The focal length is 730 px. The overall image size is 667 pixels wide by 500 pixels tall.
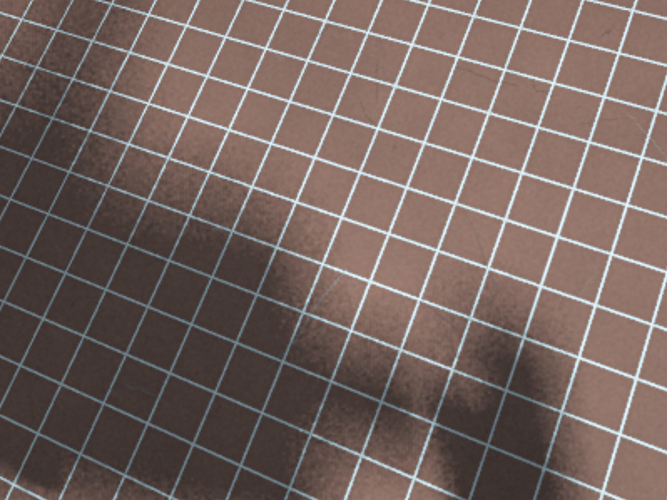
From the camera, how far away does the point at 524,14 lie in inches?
5.97

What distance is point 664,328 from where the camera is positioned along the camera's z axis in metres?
0.132

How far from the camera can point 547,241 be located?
0.139 meters

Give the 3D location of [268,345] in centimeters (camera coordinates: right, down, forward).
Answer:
(-1.3, 1.8, 14.4)

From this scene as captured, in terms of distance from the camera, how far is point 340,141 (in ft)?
0.498

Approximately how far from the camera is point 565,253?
0.138 m

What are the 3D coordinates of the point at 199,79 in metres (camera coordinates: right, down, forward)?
(-0.030, -0.038, 0.161)

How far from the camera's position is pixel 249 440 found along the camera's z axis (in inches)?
5.52

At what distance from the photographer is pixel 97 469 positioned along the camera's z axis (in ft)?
0.472

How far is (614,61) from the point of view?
0.146 meters

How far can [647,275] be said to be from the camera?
5.30 inches
